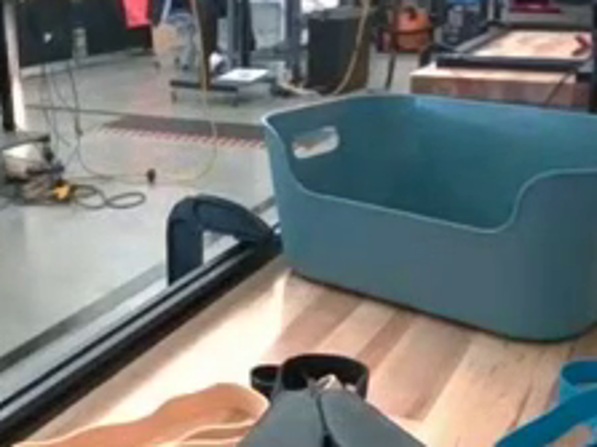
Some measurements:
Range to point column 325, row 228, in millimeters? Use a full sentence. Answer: The estimated depth of point column 325, row 228 from the camera is 622 mm.
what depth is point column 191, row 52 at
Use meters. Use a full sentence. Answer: The distance between the lens and point column 191, row 52 is 5.58 m.
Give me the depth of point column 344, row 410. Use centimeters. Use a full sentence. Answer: Relative to the camera, point column 344, row 410 sits at a depth of 10 cm.
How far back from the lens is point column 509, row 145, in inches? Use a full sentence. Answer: From where the picture was taken, point column 509, row 145 is about 29 in away.
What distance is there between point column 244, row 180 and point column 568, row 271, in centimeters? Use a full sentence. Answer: The direct distance between point column 244, row 180 and point column 568, row 271 works out to 390 cm.
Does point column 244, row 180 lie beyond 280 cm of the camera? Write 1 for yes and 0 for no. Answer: 1
